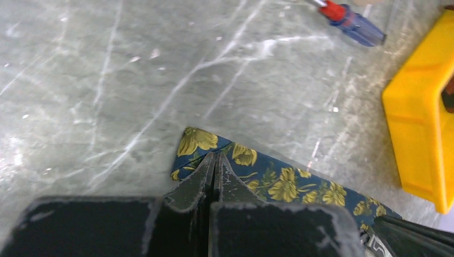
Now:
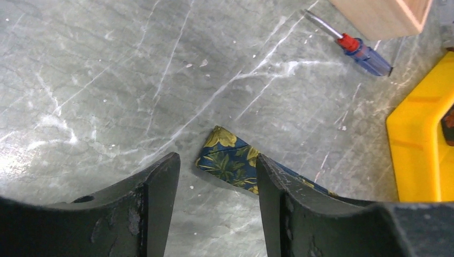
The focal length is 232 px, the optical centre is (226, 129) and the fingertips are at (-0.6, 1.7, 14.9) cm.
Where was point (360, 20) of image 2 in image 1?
out of view
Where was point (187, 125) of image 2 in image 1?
[144, 132]
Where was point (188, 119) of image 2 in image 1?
[144, 124]
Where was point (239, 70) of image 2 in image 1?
[202, 58]
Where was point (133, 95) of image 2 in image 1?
[64, 105]
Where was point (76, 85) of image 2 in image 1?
out of view
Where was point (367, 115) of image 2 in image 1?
[360, 92]
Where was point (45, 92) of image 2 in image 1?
out of view
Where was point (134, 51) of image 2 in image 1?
[55, 48]
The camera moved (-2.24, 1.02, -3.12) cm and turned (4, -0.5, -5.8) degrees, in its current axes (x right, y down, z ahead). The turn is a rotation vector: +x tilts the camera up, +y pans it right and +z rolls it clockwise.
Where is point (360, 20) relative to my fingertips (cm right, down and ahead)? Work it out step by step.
In image 1: out of view, so can't triangulate
Depth by eye ≈ 25.3 cm
Right of the camera ≈ 14.8 cm
Down from the camera ≈ -12.2 cm
Offset = (right, down, depth) − fingertips = (14.8, -12.2, 25.3) − (-0.6, 1.7, 14.9) = (15.4, -13.9, 10.4) cm
Is that point where the fingertips would close? no
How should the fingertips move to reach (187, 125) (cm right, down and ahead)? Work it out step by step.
In image 1: (144, 132)
Lens distortion: small
Corrected for the turn = (144, 132) rotated by (-4, 0.5, 5.8) degrees = (145, 140)
Disparity in x = 145 − 187 = -42 px
Pixels from centre = 145 − 226 = -81 px
Depth = (focal length × move right − pixels from centre × move ahead) ÷ disparity = (232 × (-2.24) − (-81) × (-3.12)) ÷ (-42) = (-519.68 − 252.72) ÷ (-42) = -772.4 ÷ (-42) = 18.4 cm
Right of the camera = (x − centre x) × depth ÷ focal length = (187 − 226) × 18.4 ÷ 232 = -3.1 cm
Down from the camera = (y − centre y) × depth ÷ focal length = (125 − 129) × 18.4 ÷ 232 = -0.3 cm
Offset = (right, down, depth) − fingertips = (-3.1, -0.3, 18.4) − (-0.6, 1.7, 14.9) = (-2.5, -2.0, 3.5) cm
Is that point where the fingertips would close? no
